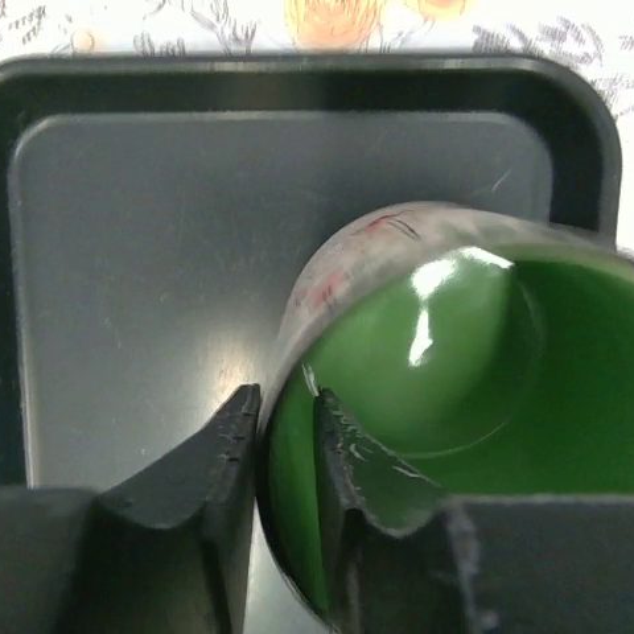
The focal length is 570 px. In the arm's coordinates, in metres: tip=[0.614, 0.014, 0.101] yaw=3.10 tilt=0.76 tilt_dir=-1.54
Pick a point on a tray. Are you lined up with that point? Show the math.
Tray: pixel (152, 178)
Spot straight below the gripper: (300, 347)
Gap right in the picture ≈ -0.059 m
Gap up in the picture ≈ 0.067 m
Picture right, in the arm's axes = (cos(yaw), sin(yaw)) = (cos(3.10), sin(3.10)) = (-0.999, 0.042)
Picture up, in the arm's axes = (-sin(yaw), cos(yaw)) = (-0.042, -0.999)
Move = gap right * picture right + gap up * picture up = -0.059 * (-0.999, 0.042) + 0.067 * (-0.042, -0.999) = (0.056, -0.069) m
Target = tip + move = (0.614, 0.014) + (0.056, -0.069) = (0.670, -0.055) m
Distance to move = sqrt(0.056^2 + (-0.069)^2) = 0.089 m
Lined up (within 0.02 m)? 0.089 >= 0.02, so no
